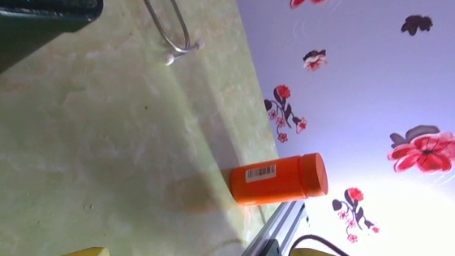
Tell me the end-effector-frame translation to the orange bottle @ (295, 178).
right by 11 cm, then down by 14 cm, then forward by 23 cm

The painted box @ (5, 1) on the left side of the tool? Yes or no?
yes

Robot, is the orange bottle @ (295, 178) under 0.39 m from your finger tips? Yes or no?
yes

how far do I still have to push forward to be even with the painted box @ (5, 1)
around 5 cm

